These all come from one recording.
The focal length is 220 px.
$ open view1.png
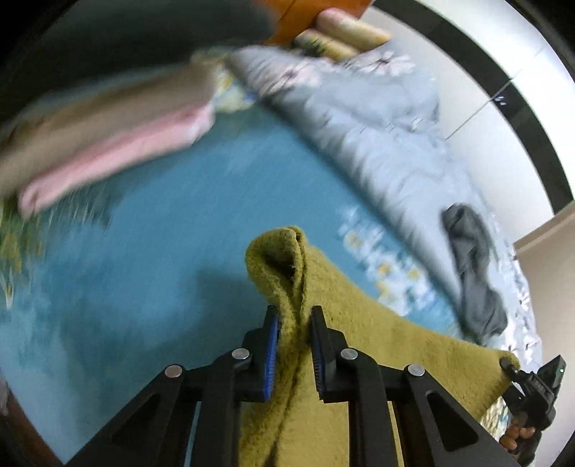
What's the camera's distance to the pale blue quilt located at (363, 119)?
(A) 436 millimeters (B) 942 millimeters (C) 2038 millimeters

(A) 436 millimeters

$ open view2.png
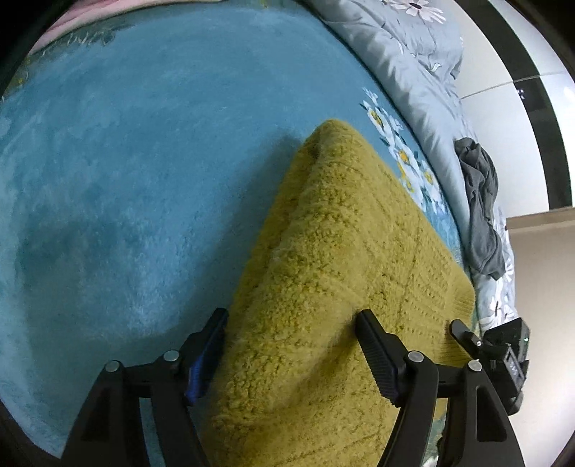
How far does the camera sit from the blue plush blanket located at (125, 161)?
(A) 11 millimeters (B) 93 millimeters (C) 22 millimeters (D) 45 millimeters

(B) 93 millimeters

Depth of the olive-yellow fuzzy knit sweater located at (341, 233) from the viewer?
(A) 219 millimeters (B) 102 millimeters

(B) 102 millimeters

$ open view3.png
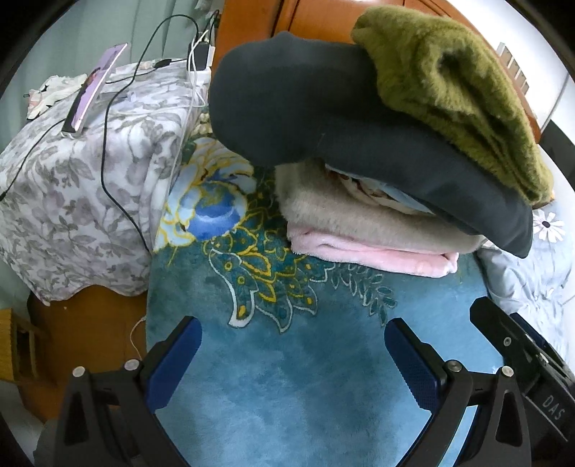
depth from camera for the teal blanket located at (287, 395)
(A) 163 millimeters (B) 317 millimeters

(A) 163 millimeters

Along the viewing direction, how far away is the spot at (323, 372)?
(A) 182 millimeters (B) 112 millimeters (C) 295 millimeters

(A) 182 millimeters

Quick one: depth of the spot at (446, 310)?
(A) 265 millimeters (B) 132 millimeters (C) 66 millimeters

(A) 265 millimeters

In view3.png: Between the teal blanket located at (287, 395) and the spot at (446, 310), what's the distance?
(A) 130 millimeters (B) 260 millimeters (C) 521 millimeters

(B) 260 millimeters

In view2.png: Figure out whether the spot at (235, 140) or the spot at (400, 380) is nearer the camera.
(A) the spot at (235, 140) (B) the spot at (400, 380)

(B) the spot at (400, 380)

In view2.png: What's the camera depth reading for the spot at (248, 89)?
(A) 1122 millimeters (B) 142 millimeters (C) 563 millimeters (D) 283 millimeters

(B) 142 millimeters

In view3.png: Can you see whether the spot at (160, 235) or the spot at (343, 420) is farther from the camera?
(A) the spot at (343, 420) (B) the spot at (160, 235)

(B) the spot at (160, 235)

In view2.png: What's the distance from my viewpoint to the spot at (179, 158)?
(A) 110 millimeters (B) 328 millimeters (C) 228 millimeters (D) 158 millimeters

(A) 110 millimeters

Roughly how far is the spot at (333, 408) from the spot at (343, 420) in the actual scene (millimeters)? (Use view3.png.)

18 millimeters

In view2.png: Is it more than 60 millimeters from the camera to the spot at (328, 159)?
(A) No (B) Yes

(B) Yes

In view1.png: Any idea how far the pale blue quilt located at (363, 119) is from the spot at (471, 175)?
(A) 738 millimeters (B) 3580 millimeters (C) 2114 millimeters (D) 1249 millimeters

(D) 1249 millimeters

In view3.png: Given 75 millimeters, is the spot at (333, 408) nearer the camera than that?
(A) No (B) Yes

(A) No

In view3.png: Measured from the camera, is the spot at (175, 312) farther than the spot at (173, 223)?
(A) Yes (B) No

(B) No

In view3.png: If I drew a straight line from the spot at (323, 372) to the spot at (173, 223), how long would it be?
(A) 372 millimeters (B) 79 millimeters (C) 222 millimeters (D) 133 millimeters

(C) 222 millimeters

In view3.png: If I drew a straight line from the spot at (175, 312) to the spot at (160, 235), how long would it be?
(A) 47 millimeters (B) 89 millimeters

(B) 89 millimeters

